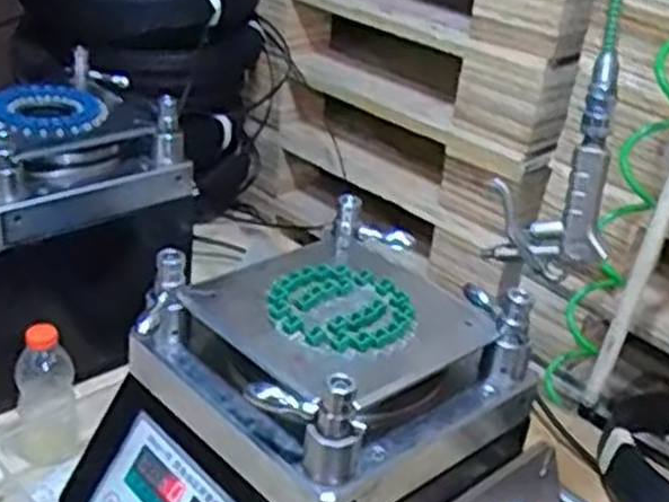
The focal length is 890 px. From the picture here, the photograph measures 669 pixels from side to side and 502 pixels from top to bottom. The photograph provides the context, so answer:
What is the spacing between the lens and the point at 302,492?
1.764ft

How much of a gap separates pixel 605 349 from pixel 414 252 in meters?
0.361

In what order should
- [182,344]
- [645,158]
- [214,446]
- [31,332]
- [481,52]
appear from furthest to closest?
1. [481,52]
2. [645,158]
3. [31,332]
4. [182,344]
5. [214,446]

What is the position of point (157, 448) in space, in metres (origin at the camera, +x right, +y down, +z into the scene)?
(-0.126, 0.141, 0.633)

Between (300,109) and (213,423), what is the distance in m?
0.939

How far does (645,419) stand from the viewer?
3.376 ft

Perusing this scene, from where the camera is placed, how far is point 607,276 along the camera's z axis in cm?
101.8

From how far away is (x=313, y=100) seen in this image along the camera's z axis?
4.774ft

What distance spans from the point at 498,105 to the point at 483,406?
58.4 cm

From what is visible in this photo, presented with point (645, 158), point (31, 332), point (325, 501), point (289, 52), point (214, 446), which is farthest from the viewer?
point (289, 52)

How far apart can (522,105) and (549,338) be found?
0.972 ft

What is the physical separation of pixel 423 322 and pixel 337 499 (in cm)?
15.4

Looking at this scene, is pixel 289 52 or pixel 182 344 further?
pixel 289 52

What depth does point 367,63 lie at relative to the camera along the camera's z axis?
4.700 ft

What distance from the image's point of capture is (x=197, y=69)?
115.2cm

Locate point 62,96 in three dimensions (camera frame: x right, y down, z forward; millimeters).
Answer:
(-287, -163, 936)

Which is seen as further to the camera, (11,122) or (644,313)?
(644,313)

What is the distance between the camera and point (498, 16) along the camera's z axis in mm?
1086

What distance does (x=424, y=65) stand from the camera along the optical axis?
1382 millimetres

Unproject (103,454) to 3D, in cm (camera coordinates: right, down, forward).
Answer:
(-17.3, 15.2, 66.4)

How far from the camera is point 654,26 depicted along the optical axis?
3.143 ft

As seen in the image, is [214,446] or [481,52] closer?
[214,446]

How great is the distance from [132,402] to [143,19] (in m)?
0.633
